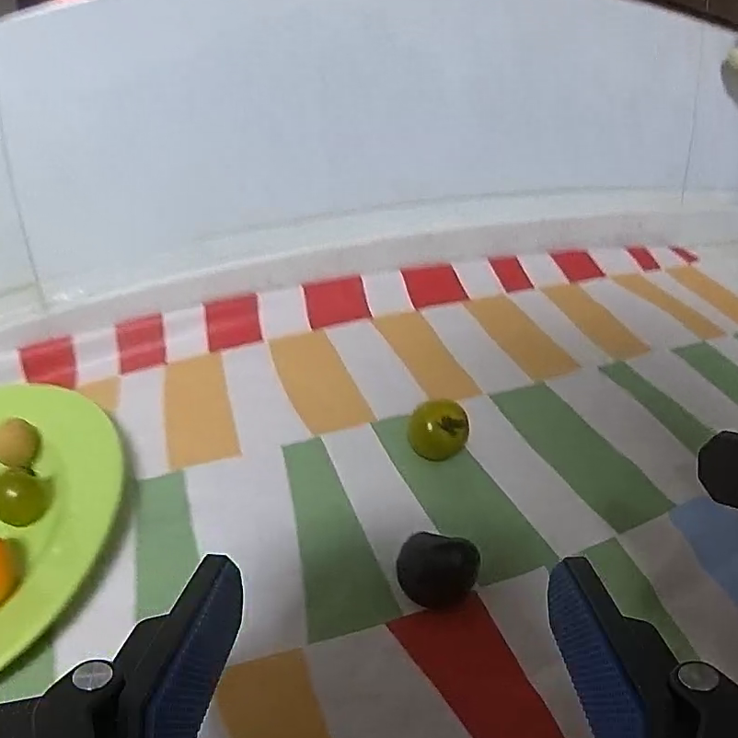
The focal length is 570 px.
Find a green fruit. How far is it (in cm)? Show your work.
Pixel: (438, 429)
Edges: (438, 399), (438, 461)
Apparent span = 461 - 399 = 62 px
Actual span ~ 2.9 cm
Depth = focal length * actual span / apparent span = 570 * 2.9 / 62 = 26.7 cm
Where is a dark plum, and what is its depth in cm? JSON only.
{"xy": [438, 570], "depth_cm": 19.4}
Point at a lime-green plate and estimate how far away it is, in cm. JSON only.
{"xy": [69, 439], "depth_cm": 26.5}
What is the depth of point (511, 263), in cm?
43.5
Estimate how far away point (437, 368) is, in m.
0.336
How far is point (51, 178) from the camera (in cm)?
29.0
